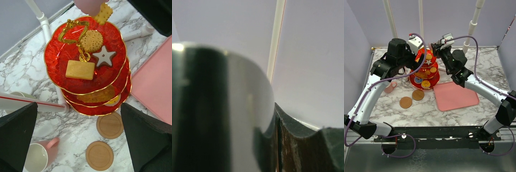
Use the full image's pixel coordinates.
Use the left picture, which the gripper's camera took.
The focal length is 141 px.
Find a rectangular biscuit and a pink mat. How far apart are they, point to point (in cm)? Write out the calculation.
Rectangular biscuit: at (80, 69), depth: about 27.9 cm
Pink mat: at (166, 82), depth: about 45.7 cm
Offset in the image plane: about 27.8 cm
Depth offset = 45.7 - 27.9 = 17.8 cm
Straight-line distance = sqrt(offset in the image plane^2 + depth offset^2) = sqrt(27.8^2 + 17.8^2) = 33.0 cm
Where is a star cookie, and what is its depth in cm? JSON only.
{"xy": [104, 56], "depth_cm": 27.3}
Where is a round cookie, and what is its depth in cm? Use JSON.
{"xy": [92, 40], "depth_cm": 28.4}
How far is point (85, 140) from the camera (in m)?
0.48
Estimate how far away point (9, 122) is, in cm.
9.5
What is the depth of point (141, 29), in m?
0.48
